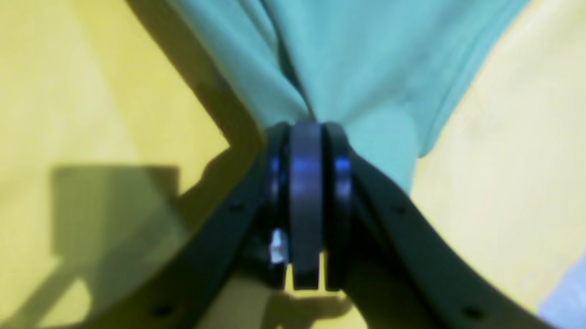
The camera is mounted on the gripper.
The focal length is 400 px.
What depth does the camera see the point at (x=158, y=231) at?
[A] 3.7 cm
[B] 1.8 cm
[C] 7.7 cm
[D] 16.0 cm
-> D
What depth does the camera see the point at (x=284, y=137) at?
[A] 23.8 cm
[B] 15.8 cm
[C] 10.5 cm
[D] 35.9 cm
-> C
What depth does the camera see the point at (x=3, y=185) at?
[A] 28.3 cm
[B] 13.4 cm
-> B
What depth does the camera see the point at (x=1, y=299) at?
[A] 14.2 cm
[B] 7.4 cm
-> A
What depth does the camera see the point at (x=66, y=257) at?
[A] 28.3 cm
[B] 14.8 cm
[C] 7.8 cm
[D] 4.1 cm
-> B
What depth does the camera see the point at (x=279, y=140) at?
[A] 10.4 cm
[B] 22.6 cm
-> A
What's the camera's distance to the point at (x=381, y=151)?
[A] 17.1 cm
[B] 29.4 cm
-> A
